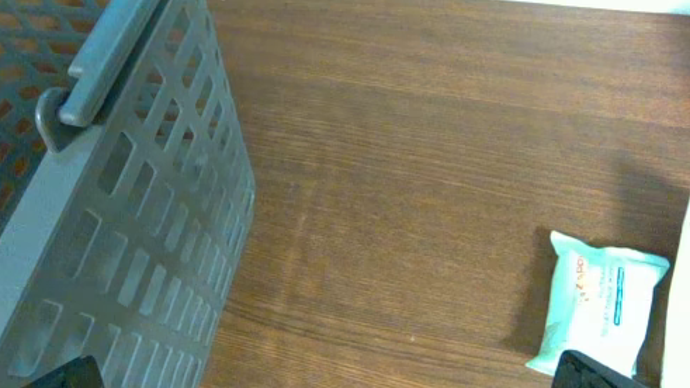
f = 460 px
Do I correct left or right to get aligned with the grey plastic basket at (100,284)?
Left
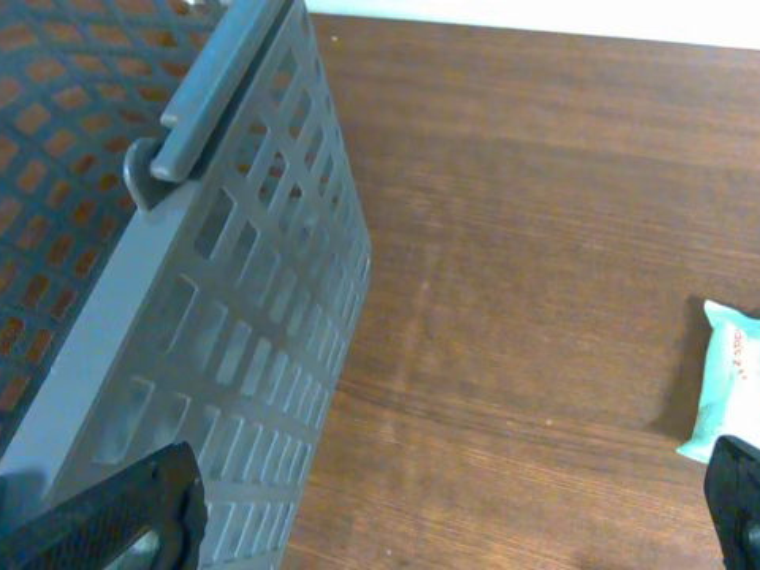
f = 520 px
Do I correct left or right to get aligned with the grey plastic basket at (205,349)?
Left
